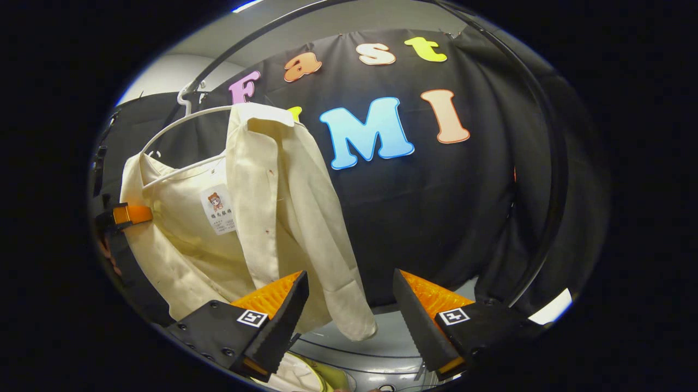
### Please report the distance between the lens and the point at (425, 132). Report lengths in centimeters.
69.3 cm

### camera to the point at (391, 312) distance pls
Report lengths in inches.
36.8 in

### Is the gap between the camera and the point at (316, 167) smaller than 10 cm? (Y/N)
N

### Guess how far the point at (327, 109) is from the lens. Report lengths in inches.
28.4 in

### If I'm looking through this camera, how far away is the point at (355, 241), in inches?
34.3 in

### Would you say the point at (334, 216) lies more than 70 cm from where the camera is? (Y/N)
N

